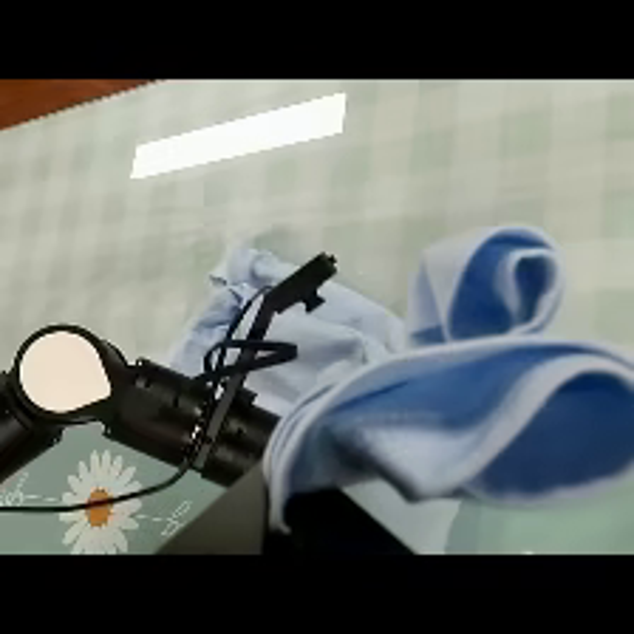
the spot at pixel (394,210) distance from viewpoint: 572 millimetres
the spot at pixel (100,332) observed depth: 741 millimetres
shallower of the spot at pixel (250,182) and the spot at pixel (18,182): the spot at pixel (250,182)
the spot at pixel (525,114) z-depth: 526 millimetres
farther from viewpoint the spot at pixel (225,103) vs the spot at pixel (482,188): the spot at pixel (225,103)
